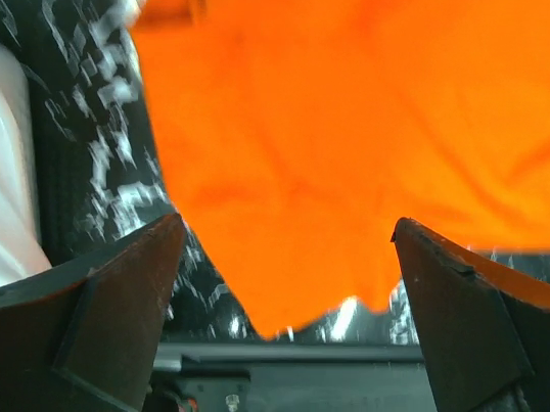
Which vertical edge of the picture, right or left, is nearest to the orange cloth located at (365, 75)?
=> right
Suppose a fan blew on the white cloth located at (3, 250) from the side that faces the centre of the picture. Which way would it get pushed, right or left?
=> left
